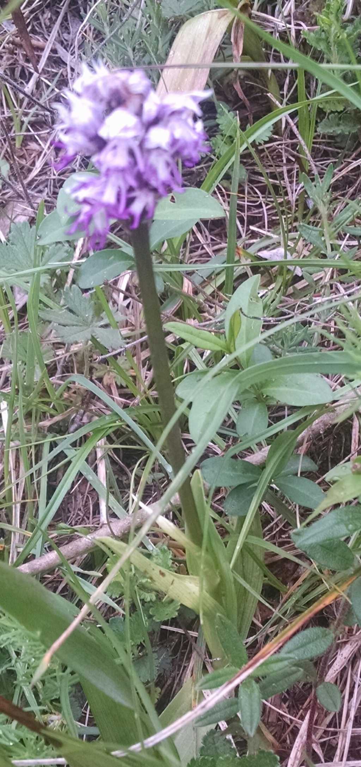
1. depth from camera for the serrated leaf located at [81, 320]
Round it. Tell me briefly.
Around 0.33 m.
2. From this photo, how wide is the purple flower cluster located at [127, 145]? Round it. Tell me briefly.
Close to 0.04 m.
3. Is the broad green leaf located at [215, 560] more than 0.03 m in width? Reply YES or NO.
NO
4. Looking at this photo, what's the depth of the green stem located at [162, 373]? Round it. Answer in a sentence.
It's about 0.22 m away.
